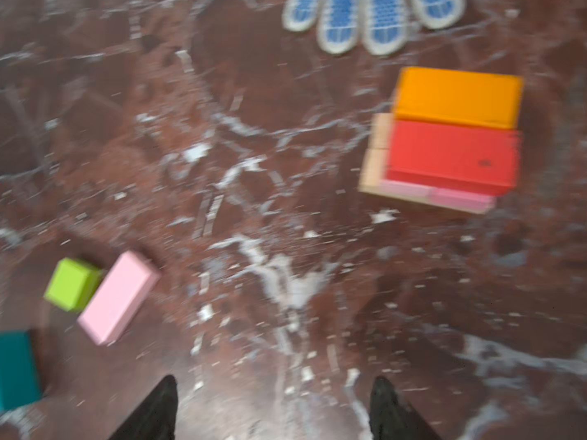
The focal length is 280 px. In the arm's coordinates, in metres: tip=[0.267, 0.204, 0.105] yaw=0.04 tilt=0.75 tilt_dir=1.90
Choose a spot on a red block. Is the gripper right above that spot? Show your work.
Red block: at (451, 156)
Where the gripper would land: (305, 346)
Error right in the picture ~ 0.085 m
Error up in the picture ~ 0.095 m
Picture right, in the arm's axes = (cos(yaw), sin(yaw)) = (cos(0.04), sin(0.04)) = (0.999, 0.040)
Picture up, in the arm's axes = (-sin(yaw), cos(yaw)) = (-0.040, 0.999)
Move = error right * picture right + error up * picture up = 0.085 * (0.999, 0.040) + 0.095 * (-0.040, 0.999) = (0.081, 0.098) m
Target = tip + move = (0.267, 0.204) + (0.081, 0.098) = (0.348, 0.302) m
Length of the move = sqrt(0.081**2 + 0.098**2) = 0.127 m
Lined up (within 0.02 m)? 0.127 >= 0.02, so no
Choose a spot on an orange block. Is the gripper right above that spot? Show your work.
Orange block: at (458, 97)
Where the gripper would land: (305, 346)
Error right in the picture ~ 0.093 m
Error up in the picture ~ 0.126 m
Picture right, in the arm's axes = (cos(yaw), sin(yaw)) = (cos(0.04), sin(0.04)) = (0.999, 0.040)
Picture up, in the arm's axes = (-sin(yaw), cos(yaw)) = (-0.040, 0.999)
Move = error right * picture right + error up * picture up = 0.093 * (0.999, 0.040) + 0.126 * (-0.040, 0.999) = (0.088, 0.130) m
Target = tip + move = (0.267, 0.204) + (0.088, 0.130) = (0.355, 0.334) m
Length of the move = sqrt(0.088**2 + 0.130**2) = 0.157 m
Lined up (within 0.02 m)? 0.157 >= 0.02, so no
